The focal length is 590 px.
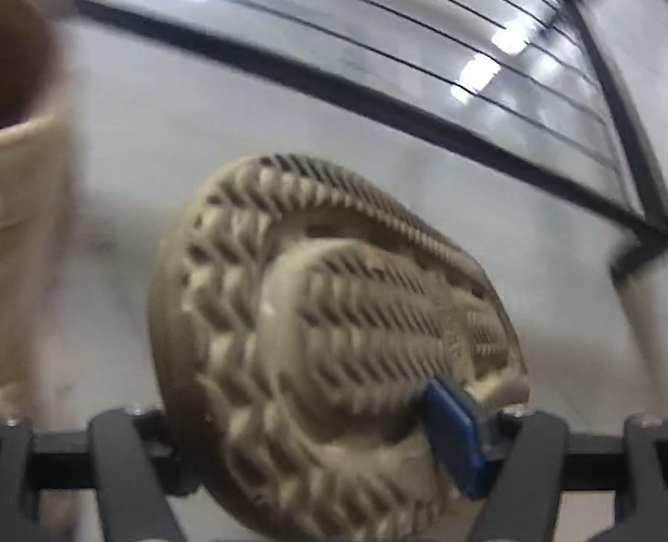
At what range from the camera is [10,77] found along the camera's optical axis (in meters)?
0.171

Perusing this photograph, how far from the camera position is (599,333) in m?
0.383

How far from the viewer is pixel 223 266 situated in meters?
0.120

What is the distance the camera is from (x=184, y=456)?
0.105m

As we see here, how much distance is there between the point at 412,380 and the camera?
0.459ft

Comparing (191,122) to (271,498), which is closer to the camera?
(271,498)

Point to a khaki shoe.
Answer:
[328, 339]

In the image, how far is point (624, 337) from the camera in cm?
39.7

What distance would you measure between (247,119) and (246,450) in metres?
0.241

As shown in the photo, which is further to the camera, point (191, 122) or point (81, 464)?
point (191, 122)

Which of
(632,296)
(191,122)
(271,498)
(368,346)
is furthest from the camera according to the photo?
(632,296)

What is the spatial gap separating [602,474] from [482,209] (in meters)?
0.298

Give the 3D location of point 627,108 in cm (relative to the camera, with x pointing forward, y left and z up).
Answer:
(43.8, -24.7, 13.4)

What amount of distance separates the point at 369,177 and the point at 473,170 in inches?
3.67

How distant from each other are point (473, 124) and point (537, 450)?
35.9 cm

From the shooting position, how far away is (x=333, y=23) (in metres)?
0.389

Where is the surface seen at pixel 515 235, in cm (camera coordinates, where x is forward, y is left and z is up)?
(38.2, -12.1, 2.3)

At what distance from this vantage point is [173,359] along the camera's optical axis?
10.7cm
